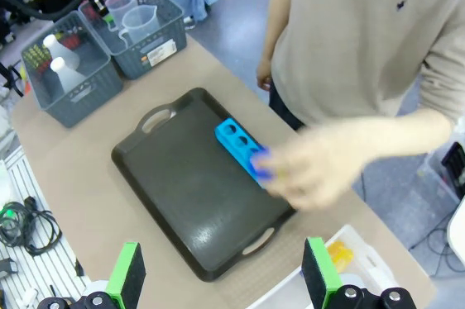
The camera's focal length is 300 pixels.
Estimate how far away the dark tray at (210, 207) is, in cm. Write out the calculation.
True span ≈ 22.3 cm
Edge pixels: (154, 217), (234, 159)
Span in pixels = sqrt((234 - 154)^2 + (217 - 159)^2) = 99 px
Depth = focal length * true span / span in pixels = 300 * 22.3 / 99 = 67.6 cm
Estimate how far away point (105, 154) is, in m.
0.729
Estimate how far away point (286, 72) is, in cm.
70.1
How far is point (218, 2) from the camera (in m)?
2.125
